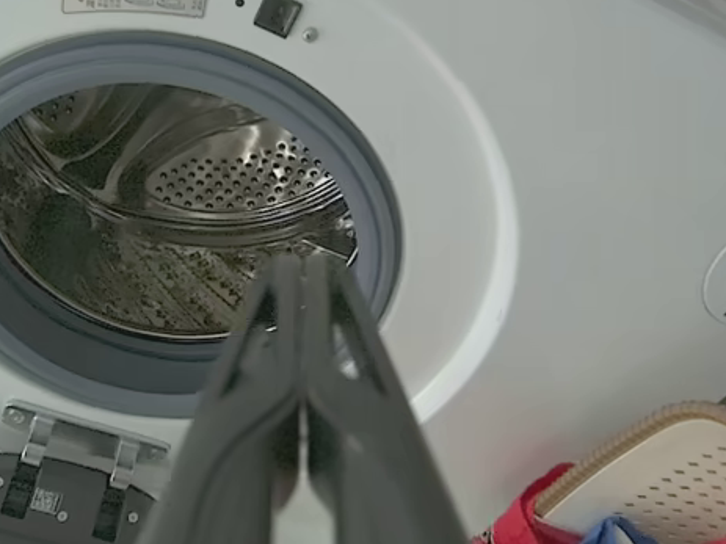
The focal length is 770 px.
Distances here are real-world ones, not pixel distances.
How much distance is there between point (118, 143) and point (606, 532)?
2.141ft

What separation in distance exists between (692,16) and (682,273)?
188mm

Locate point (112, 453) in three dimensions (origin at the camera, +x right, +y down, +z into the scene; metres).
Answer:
(-0.217, 0.156, 0.658)

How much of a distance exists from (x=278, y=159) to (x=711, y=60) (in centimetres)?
54.0

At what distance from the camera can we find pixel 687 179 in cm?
50.4

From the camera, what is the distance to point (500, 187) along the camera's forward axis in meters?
0.506

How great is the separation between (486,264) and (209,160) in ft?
1.522

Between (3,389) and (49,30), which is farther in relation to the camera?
(3,389)

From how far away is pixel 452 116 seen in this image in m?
0.479

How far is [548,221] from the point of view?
20.29 inches

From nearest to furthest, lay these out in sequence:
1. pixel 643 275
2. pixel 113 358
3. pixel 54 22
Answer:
1. pixel 54 22
2. pixel 643 275
3. pixel 113 358

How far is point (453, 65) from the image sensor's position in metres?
0.436

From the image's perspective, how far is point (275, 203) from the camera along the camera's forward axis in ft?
3.096

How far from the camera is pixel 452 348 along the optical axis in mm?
607

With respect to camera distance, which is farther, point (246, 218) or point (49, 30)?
point (246, 218)

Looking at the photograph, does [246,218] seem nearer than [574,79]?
No

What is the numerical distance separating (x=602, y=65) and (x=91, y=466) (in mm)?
499

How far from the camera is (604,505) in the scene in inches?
23.96

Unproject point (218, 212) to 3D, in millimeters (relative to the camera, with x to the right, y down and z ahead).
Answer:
(-181, -75, 952)

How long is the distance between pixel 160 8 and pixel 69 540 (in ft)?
1.382

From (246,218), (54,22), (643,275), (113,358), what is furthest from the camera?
(246,218)

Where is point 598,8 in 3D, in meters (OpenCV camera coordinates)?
(0.126, -0.142, 0.423)

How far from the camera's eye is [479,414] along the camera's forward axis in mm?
638
